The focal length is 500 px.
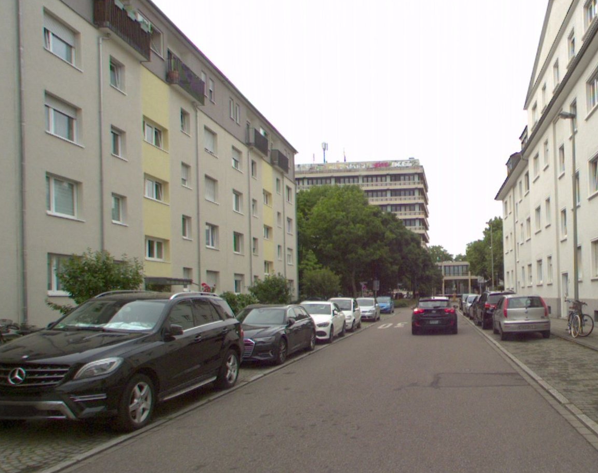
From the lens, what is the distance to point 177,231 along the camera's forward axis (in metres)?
28.2

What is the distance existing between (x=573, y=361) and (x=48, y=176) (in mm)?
18370

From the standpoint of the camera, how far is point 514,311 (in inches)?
584

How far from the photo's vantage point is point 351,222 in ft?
208

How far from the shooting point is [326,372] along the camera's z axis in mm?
10709

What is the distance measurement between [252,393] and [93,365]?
298 cm

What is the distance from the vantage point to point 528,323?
14525mm

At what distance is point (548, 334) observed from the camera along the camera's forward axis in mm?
14646

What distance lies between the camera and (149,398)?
736 centimetres

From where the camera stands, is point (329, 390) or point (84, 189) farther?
point (84, 189)

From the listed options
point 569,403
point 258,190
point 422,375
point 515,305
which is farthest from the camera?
point 258,190

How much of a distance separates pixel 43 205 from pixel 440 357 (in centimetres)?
1459

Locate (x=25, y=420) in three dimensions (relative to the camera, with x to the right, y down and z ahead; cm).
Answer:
(-318, 224, 696)

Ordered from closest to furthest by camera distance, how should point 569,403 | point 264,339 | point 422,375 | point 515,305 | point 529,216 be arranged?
point 569,403, point 422,375, point 264,339, point 515,305, point 529,216

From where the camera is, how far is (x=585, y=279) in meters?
18.1

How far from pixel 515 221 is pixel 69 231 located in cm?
2976

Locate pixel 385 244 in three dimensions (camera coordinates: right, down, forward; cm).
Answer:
(1174, 99, 6664)

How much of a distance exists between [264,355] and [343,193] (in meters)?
55.0

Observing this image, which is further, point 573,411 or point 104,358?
point 104,358

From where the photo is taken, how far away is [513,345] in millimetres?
13270

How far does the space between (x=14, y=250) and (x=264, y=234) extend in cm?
2420

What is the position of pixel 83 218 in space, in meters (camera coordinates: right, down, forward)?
(-7.59, -0.51, 21.68)

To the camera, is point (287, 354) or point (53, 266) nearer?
point (287, 354)
